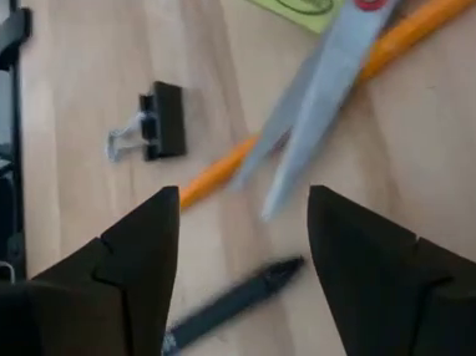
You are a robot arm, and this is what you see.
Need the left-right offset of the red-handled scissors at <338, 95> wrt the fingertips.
That's 33 millimeters right.
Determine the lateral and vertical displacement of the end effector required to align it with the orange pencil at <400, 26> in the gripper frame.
It's 49 millimeters right and 44 millimeters up.
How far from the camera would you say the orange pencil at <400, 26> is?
That's 120 millimeters.
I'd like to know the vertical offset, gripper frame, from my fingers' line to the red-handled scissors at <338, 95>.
Looks like 22 millimeters up.
